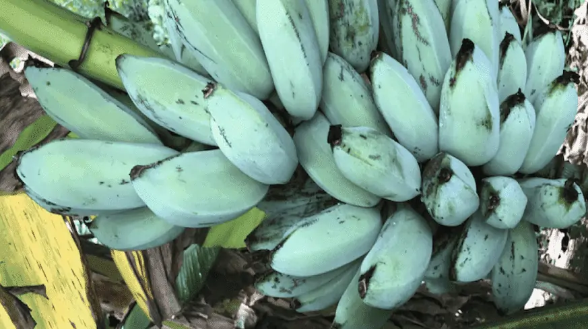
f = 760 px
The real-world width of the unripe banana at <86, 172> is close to 5.4 cm.
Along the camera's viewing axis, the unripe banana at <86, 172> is 59.2 cm out.
